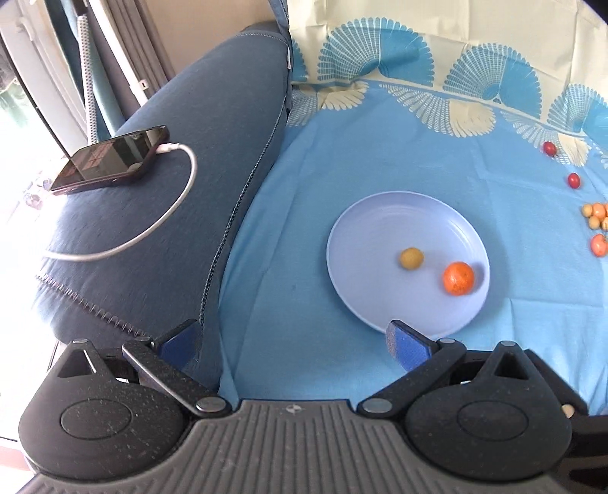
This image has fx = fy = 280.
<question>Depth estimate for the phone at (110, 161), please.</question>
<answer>In camera coordinates, the phone at (110, 161) has a depth of 238 millimeters.</answer>
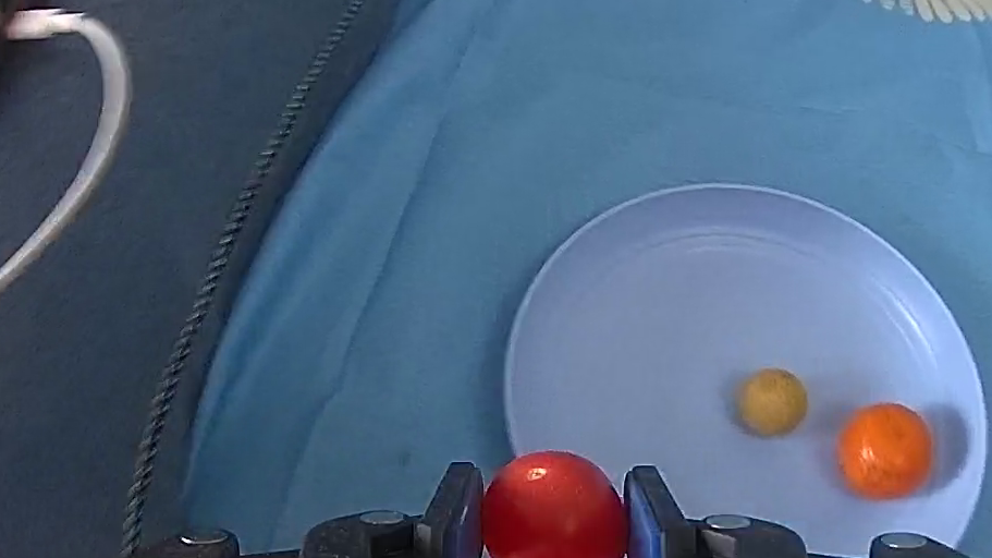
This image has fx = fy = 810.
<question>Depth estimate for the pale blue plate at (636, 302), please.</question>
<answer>In camera coordinates, the pale blue plate at (636, 302) has a depth of 341 millimeters.</answer>
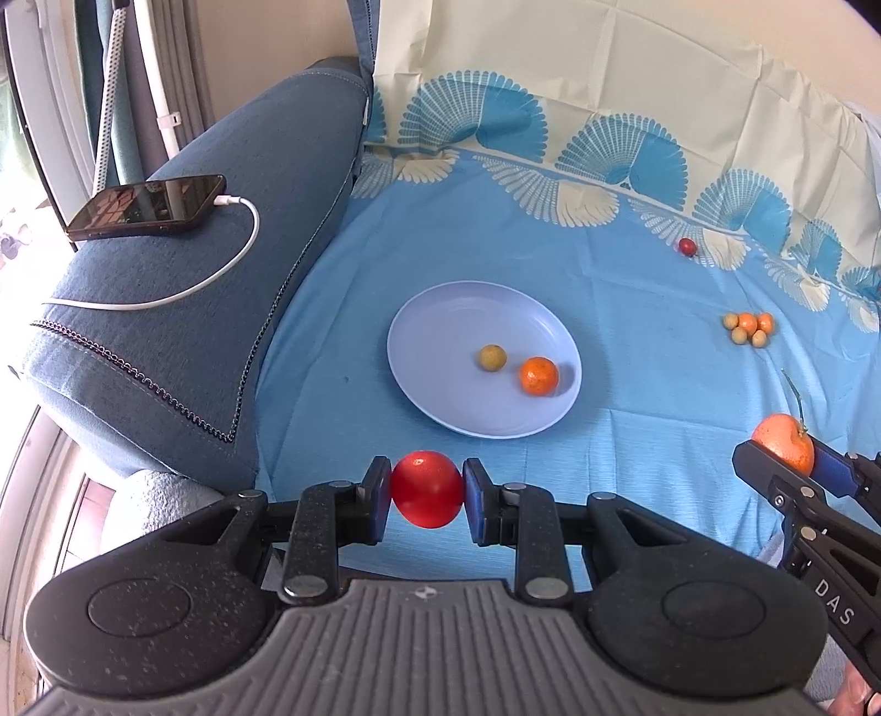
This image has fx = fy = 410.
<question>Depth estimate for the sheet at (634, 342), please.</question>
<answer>In camera coordinates, the sheet at (634, 342) has a depth of 468 millimeters.</answer>
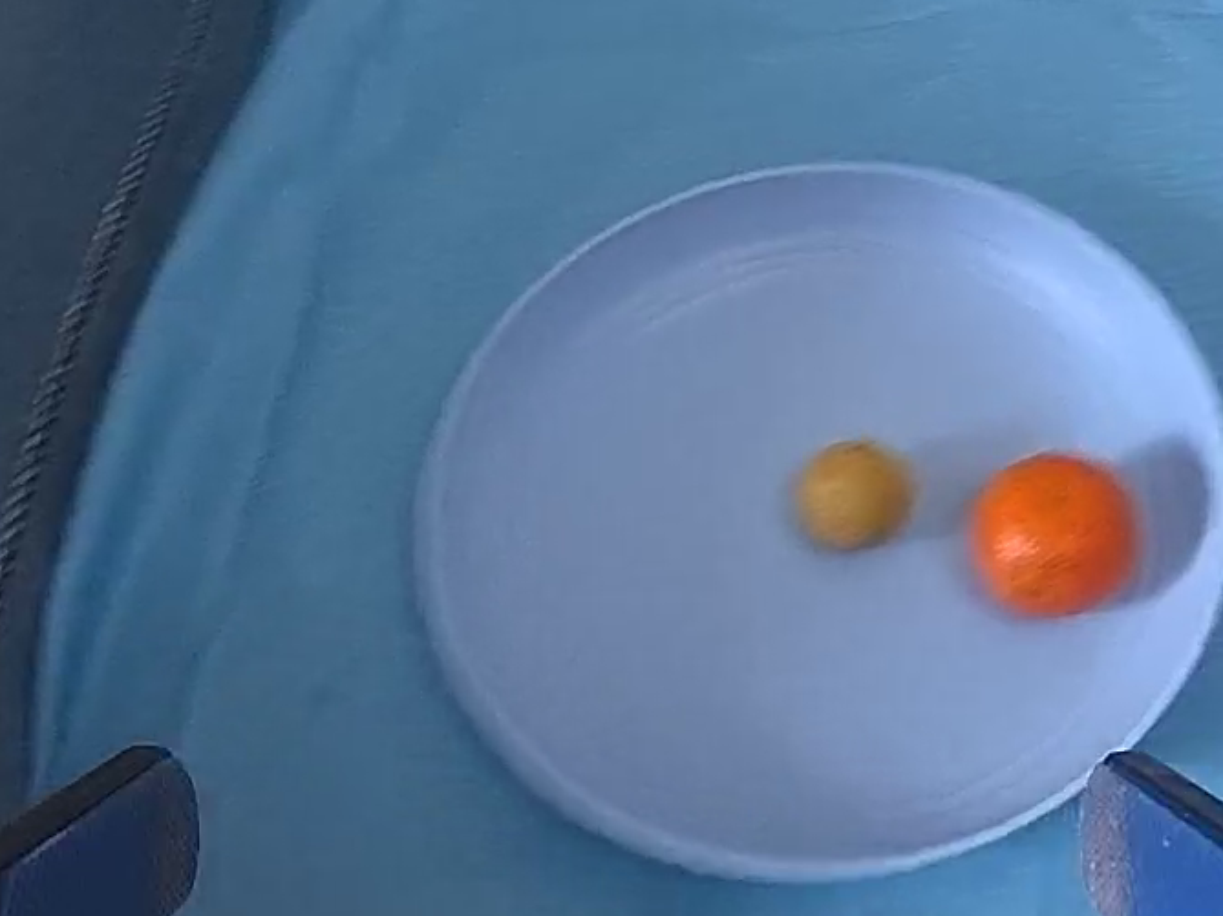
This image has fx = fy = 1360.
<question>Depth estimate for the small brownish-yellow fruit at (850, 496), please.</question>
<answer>In camera coordinates, the small brownish-yellow fruit at (850, 496) has a depth of 327 millimeters.</answer>
